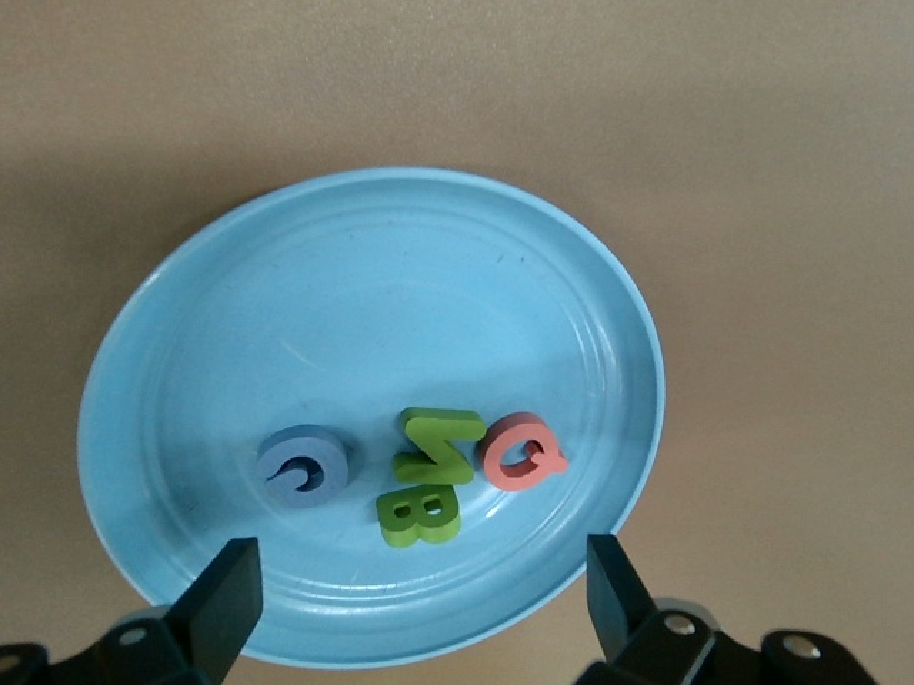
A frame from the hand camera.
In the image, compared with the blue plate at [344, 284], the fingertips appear lower.
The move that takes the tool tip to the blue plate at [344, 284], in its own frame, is 0.027 m left, 0.077 m up and 0.030 m forward.
